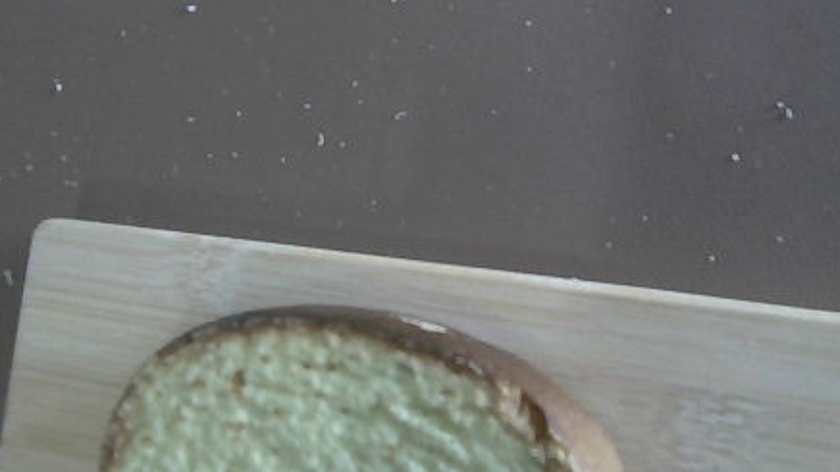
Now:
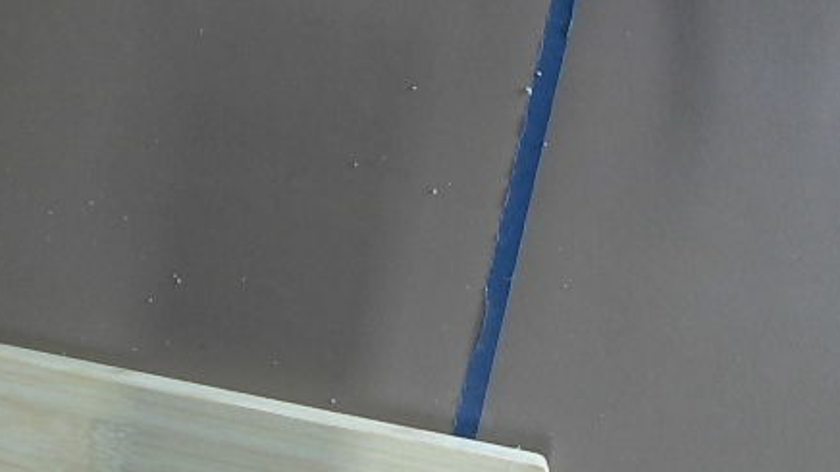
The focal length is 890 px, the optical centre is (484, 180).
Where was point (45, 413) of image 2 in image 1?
[571, 382]
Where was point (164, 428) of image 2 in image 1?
[829, 401]
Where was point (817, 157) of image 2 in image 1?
out of view
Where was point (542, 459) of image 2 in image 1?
out of view
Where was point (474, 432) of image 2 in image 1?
out of view
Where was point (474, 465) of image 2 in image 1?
out of view
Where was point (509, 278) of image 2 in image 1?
out of view
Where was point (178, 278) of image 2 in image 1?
[790, 105]
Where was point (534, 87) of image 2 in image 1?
out of view
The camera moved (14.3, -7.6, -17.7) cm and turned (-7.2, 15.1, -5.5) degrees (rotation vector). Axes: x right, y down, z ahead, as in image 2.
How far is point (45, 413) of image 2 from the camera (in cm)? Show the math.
In image 1: (571, 382)
Lens distortion: small
Corrected for the turn = (571, 382) rotated by (7.2, -15.1, 5.5) degrees = (321, 264)
Shift in x = 321 − 45 = 276 px
Pixels from centre = 321 − 484 = -163 px
Depth = (focal length × move right − pixels from centre × move ahead) ÷ shift = (890 × 14.3 − (-163) × (-17.7)) ÷ 276 = (12727 − 2885.1) ÷ 276 = 9841.9 ÷ 276 = 35.7 cm
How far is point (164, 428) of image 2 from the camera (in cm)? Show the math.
In image 1: (829, 401)
Lens distortion: small
Corrected for the turn = (829, 401) rotated by (7.2, -15.1, 5.5) degrees = (559, 294)
Shift in x = 559 − 164 = 395 px
Pixels from centre = 559 − 484 = 75 px
Depth = (focal length × move right − pixels from centre × move ahead) ÷ shift = (890 × 14.3 − 75 × (-17.7)) ÷ 395 = (12727 − (-1327.5)) ÷ 395 = 14054.5 ÷ 395 = 35.6 cm
